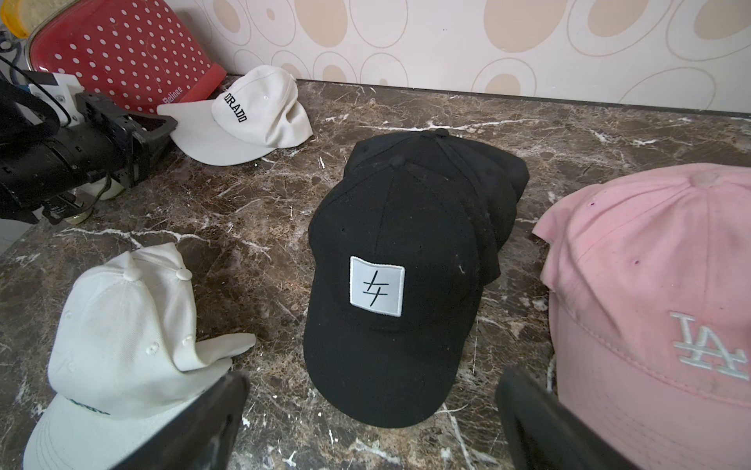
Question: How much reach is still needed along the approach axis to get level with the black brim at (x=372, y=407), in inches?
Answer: 3.3 inches

